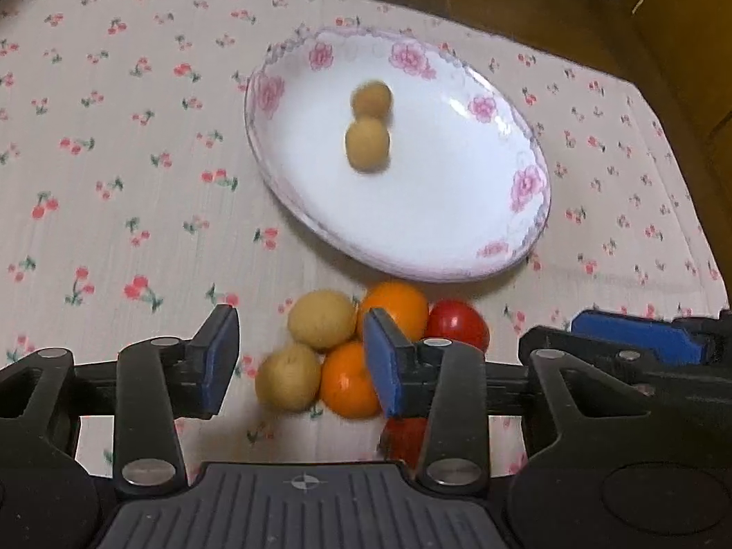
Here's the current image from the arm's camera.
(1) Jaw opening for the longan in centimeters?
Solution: approx. 2.7 cm
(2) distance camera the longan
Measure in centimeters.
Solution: approx. 20.6 cm
